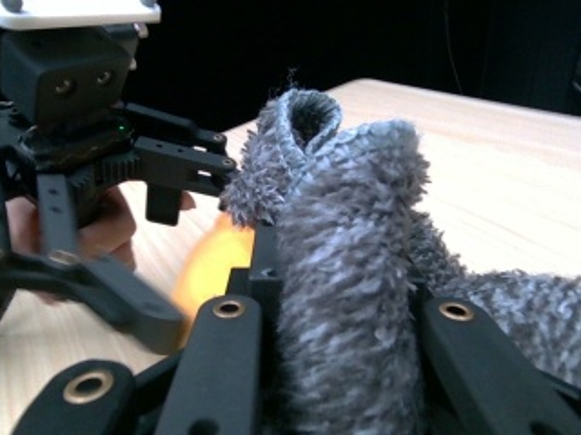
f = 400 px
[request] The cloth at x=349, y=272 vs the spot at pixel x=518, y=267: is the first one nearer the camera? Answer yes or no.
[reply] yes
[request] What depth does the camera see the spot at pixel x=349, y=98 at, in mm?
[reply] about 628 mm
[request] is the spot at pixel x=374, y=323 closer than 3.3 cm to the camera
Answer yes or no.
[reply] no
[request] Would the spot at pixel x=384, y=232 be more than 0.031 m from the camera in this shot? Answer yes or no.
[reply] yes
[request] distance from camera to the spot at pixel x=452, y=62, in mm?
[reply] about 1443 mm
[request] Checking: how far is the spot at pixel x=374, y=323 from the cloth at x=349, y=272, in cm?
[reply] about 0.9 cm
